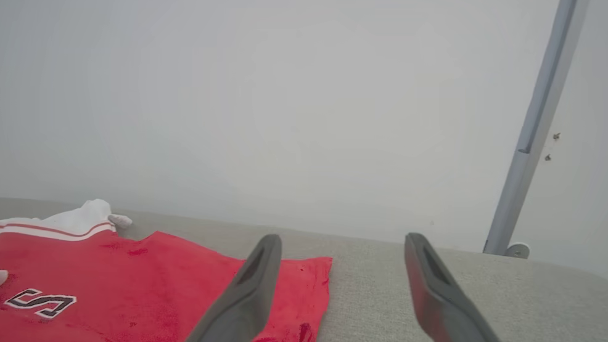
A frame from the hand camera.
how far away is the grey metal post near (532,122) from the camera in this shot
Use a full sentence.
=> From where the picture was taken, the grey metal post near (532,122) is about 44.9 centimeters away.
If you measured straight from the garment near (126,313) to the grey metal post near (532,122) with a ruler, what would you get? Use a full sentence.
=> From the garment near (126,313) to the grey metal post near (532,122) it is 58.3 centimeters.
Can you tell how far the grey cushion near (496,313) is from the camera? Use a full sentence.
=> The range from the camera to the grey cushion near (496,313) is 26.4 centimeters.
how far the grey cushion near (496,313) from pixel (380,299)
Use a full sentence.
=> The straight-line distance between the grey cushion near (496,313) and pixel (380,299) is 11.2 centimeters.
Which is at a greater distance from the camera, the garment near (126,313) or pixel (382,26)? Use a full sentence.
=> For the garment near (126,313) versus pixel (382,26), the deeper object is pixel (382,26).
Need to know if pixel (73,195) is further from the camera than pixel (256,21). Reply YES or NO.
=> YES
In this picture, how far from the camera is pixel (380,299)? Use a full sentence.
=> Pixel (380,299) lies at roughly 28.3 centimeters from the camera.
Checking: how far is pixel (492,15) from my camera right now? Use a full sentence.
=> The estimated depth of pixel (492,15) from the camera is 38.7 centimeters.
